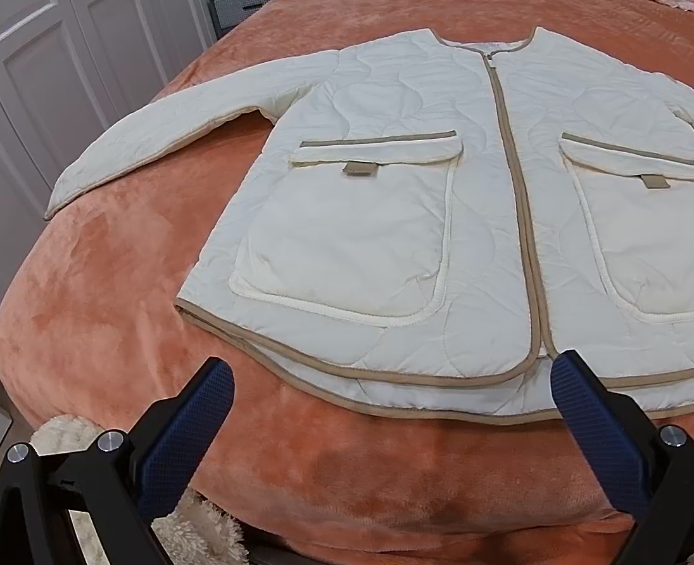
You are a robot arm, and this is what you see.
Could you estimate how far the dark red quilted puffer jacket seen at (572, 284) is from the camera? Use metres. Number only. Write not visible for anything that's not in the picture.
not visible
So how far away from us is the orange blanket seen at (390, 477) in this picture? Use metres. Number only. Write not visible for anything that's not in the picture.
0.208
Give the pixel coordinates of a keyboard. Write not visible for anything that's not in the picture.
not visible
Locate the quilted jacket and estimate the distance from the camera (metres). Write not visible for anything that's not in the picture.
(491, 236), 0.268 meters
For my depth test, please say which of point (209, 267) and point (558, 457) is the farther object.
point (209, 267)
